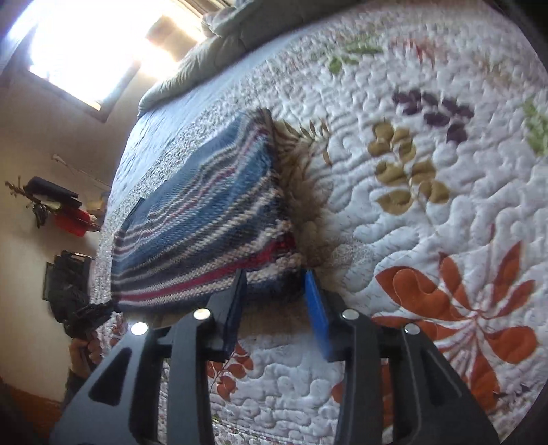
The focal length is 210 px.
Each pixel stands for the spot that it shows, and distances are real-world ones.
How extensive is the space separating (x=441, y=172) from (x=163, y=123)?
101.2 centimetres

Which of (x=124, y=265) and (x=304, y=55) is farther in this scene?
(x=124, y=265)

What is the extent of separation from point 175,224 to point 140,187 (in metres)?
0.510

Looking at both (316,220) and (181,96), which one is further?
(181,96)

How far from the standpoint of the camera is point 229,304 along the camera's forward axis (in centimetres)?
8.7

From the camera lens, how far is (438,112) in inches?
5.08

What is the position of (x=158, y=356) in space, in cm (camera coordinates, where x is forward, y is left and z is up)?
(6.2, 4.6, -5.2)

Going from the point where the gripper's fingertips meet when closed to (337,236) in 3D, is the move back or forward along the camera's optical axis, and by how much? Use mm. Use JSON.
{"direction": "forward", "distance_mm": 29}

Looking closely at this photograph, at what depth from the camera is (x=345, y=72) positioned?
21.2 centimetres

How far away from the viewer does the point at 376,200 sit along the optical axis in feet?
0.482

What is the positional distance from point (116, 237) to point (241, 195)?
0.455 metres

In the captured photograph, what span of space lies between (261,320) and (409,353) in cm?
13.7

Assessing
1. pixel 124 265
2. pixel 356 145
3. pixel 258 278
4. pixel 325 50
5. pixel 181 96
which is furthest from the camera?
pixel 181 96

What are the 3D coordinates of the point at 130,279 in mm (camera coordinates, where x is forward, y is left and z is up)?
(315, 270, -102)

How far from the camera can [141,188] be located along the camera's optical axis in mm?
608

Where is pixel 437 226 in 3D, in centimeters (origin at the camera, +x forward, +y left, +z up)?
(11.3, -11.0, -0.1)

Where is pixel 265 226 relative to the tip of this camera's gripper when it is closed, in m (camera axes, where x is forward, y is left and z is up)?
(0.022, 0.008, 0.036)

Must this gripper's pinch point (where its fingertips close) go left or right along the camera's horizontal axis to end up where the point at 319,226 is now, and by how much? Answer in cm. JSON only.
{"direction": "right", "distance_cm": 3.5}

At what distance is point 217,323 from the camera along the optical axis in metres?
0.076

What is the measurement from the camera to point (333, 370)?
123 millimetres

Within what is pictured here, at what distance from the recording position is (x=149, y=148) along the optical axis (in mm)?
767

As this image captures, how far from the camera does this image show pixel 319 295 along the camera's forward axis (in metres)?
0.093

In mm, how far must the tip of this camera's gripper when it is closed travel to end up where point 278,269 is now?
9

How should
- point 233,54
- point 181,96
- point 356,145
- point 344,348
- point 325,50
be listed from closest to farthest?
point 344,348, point 356,145, point 325,50, point 233,54, point 181,96

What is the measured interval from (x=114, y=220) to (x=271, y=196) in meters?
0.866

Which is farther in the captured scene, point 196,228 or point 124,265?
point 124,265

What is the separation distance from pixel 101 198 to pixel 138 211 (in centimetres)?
262.1
